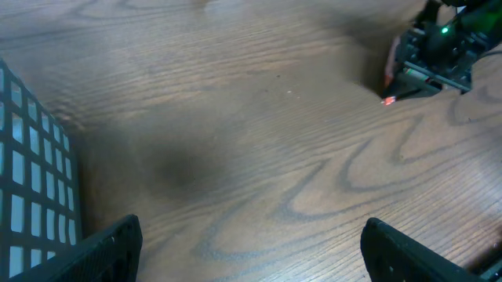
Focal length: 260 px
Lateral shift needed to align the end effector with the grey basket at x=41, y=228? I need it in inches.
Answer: 6.6 in to the left, more or less.
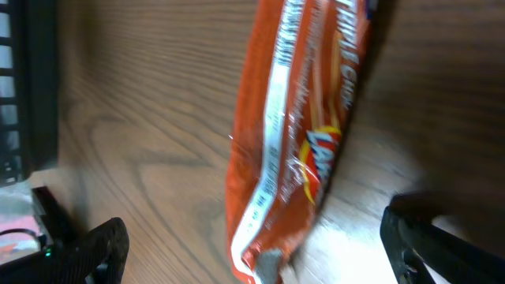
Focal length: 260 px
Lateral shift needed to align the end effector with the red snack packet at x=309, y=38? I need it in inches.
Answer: 0.8 in to the right, more or less.
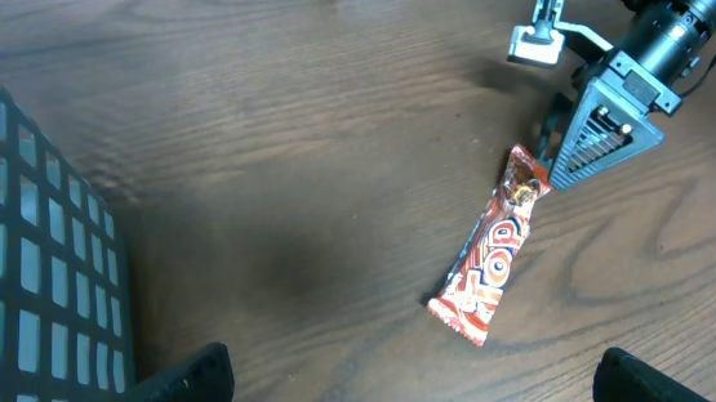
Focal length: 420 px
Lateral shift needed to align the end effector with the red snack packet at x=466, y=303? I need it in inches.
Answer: 1.6 in to the right, more or less.
